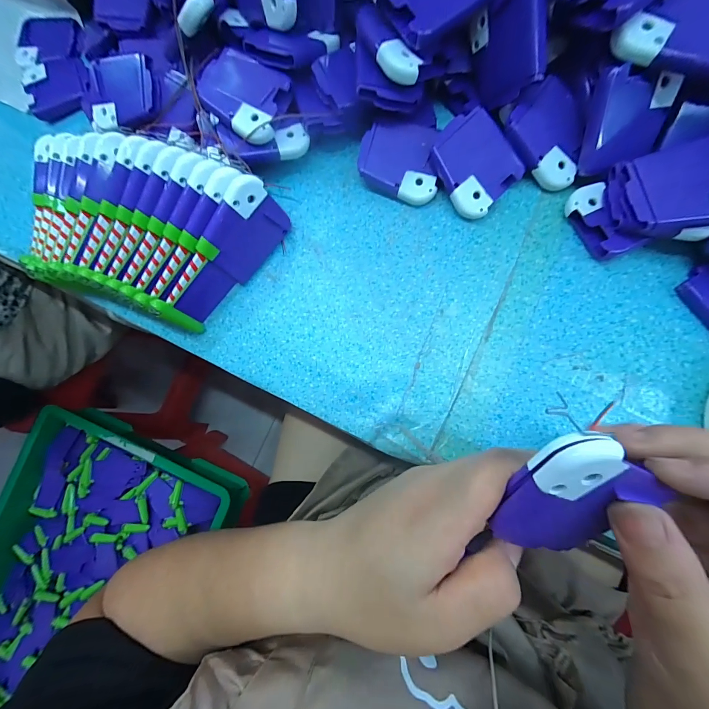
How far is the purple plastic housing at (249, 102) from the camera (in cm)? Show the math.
Edge pixels: (201, 71), (284, 112)
Physical span ~ 6.6 cm
Apparent span = sqrt((284 - 201)**2 + (112 - 71)**2) = 93 px
Focal length ~ 330 px
Depth = focal length * physical span / apparent span = 330 * 6.6 / 93 = 23.4 cm
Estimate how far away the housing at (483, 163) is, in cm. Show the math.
Edge pixels: (447, 124), (497, 199)
Physical span ~ 6.4 cm
Apparent span = sqrt((497 - 447)**2 + (199 - 124)**2) = 90 px
Depth = focal length * physical span / apparent span = 330 * 6.4 / 90 = 23.5 cm
